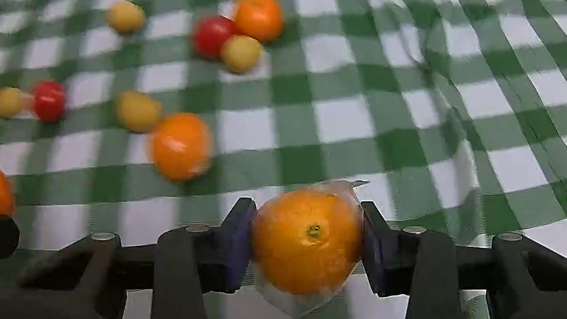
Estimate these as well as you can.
### Is the yellowish fruit at column 241, row 52 more than 0.51 inches in width?
Yes.

### The plastic-wrapped orange at column 309, row 231 is the goal; which way does the yellowish fruit at column 241, row 52 move relative to the camera: farther or closer?
Closer.

### Vertically in the frame, which direction is the plastic-wrapped orange at column 309, row 231 from the yellowish fruit at column 241, row 52: down or up?
Down.

